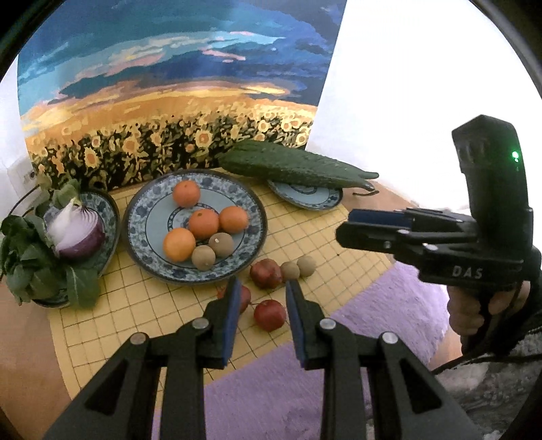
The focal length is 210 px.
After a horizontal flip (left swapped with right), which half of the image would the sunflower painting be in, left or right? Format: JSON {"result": "right"}
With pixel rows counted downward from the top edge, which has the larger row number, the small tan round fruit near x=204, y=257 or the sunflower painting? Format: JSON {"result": "the small tan round fruit"}
